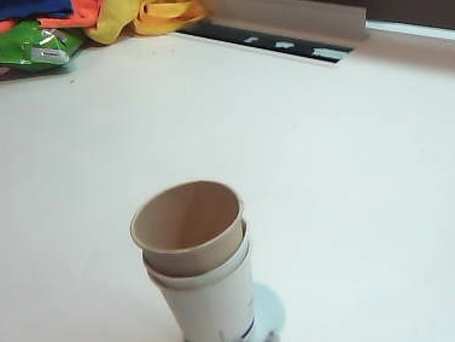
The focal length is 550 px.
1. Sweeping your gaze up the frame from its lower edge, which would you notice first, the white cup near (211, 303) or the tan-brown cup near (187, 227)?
the white cup
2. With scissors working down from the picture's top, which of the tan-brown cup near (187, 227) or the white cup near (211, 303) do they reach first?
the tan-brown cup
